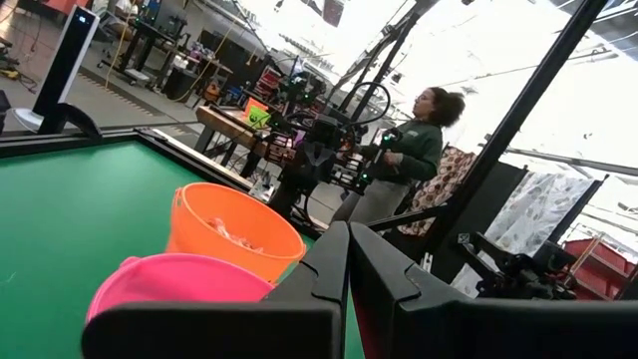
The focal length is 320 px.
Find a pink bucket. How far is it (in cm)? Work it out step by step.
Position in the image: (177, 277)
Endpoints: (98, 290), (251, 272)
Span in pixels = sqrt((251 - 98)^2 + (290 - 272)^2) = 154 px
Actual span: about 10.9 cm
Distance = focal length * actual span / span in pixels = 320 * 10.9 / 154 = 22.6 cm
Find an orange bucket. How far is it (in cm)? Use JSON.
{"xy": [206, 202], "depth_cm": 39.7}
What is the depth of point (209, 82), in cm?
464.5
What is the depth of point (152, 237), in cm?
44.0
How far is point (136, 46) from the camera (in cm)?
447.7
